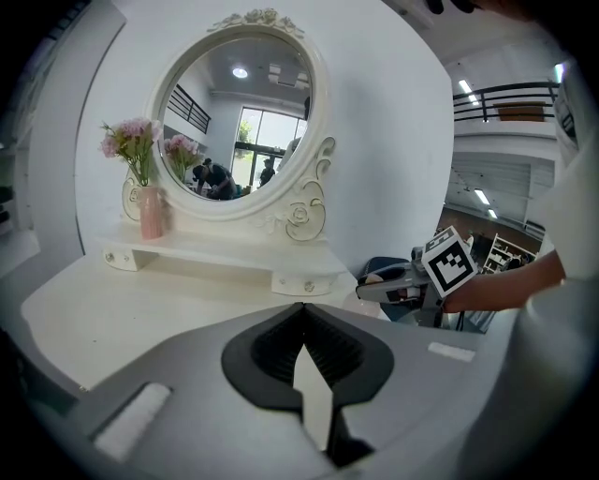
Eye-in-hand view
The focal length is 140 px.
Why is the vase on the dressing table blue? The vase isn't blue; it's pink.
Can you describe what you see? I see a white dressing table with an ornate mirror and a vase of flowers, my gripper in front of it, and on the right someone's arm beside another gripper bearing a black-and-white marker cube.
what is distance of the surface at (182, 216) to the camera
Tell me briefly. 32.9 cm.
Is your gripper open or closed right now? My gripper is partly open, with a gap between its black fingers.
Depth of the spot @ (214, 254) from the viewer? Answer in a sentence. It's about 29.1 cm away.
